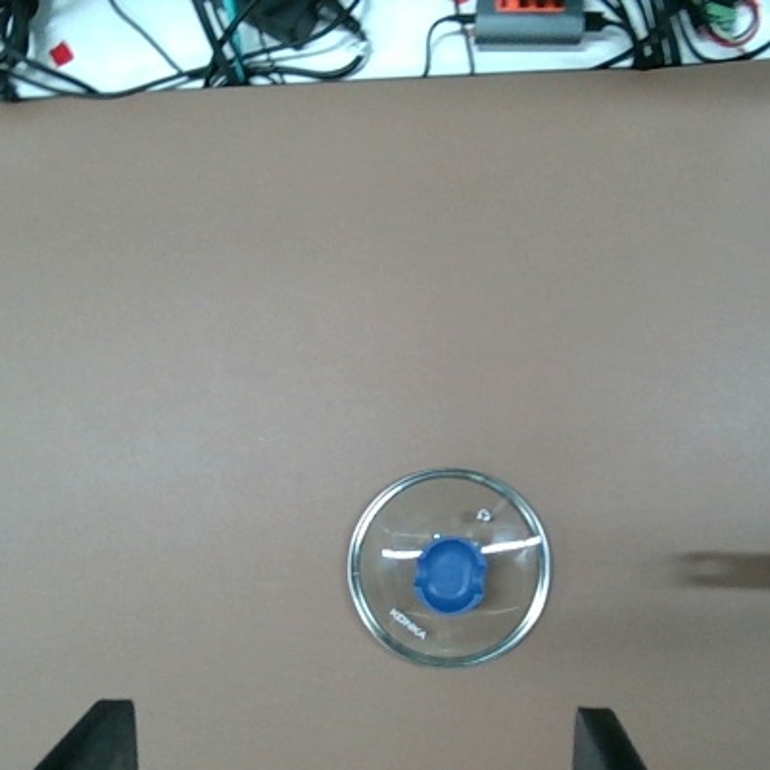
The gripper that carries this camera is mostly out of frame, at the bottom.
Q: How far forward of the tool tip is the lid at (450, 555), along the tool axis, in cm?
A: 42.2 centimeters
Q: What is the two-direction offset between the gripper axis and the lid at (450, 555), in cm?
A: Right 4.6 centimeters and down 4.3 centimeters
